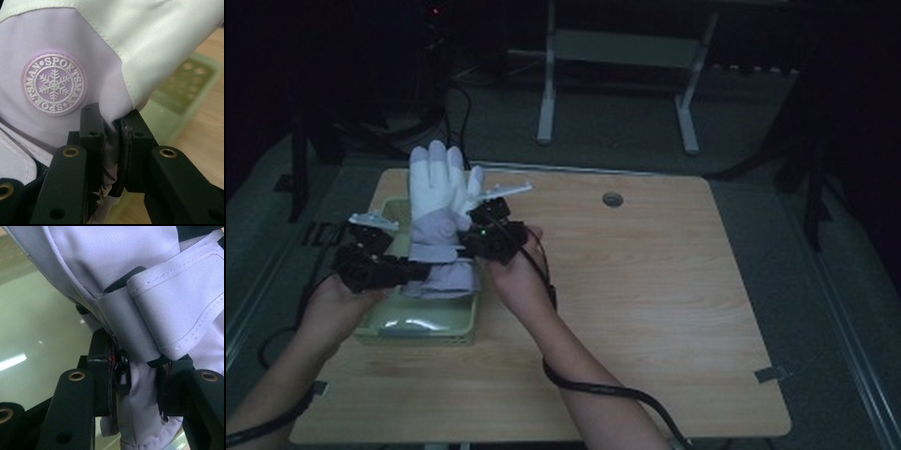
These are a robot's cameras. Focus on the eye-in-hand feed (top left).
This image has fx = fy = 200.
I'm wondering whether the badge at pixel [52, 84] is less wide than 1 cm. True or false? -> false
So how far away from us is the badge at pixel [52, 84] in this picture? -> 9.6 cm
